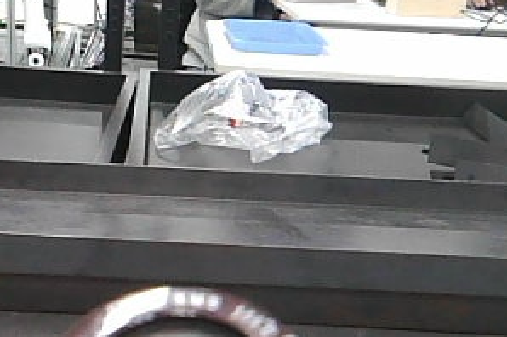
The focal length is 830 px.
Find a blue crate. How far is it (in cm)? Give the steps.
Pixel: (250, 36)
Edge pixels: (226, 34), (323, 39)
Size in the image = √((323 - 226)² + (39 - 34)²) = 97 px
Real size ≈ 24.5 cm
Distance from the camera = focal length × real size / size in the image = 830 × 24.5 / 97 = 209.6 cm
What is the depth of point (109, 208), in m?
0.96
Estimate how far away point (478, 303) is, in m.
0.75
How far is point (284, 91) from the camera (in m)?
1.57
